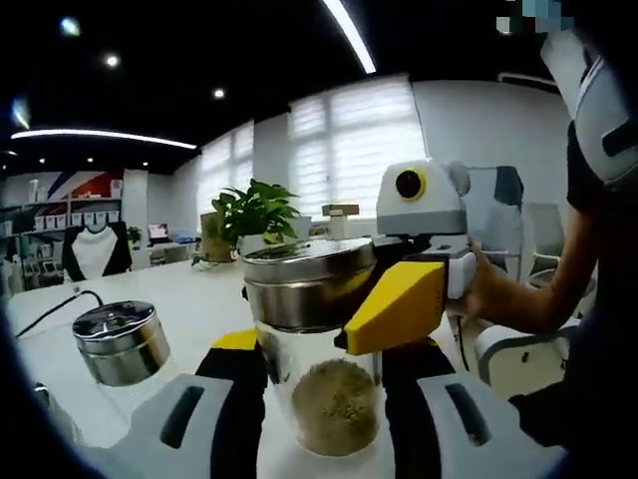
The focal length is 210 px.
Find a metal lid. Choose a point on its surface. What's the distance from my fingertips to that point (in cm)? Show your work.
Where the fingertips would meet: pixel (321, 318), depth ≈ 12.4 cm
Metal lid: pixel (313, 259), depth ≈ 6.1 cm
Ahead = object depth - fingertip depth = 6.1 - 12.4 = -6.3 cm
Right of the fingertips ≈ -0.1 cm
Down from the fingertips ≈ -4.4 cm
Distance = √(ahead² + right² + down²) = √((-6.3)² + (-0.1)² + (-4.4)²) = 7.7 cm
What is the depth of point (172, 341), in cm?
22.3
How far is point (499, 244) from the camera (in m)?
1.454
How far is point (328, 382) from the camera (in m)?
0.068
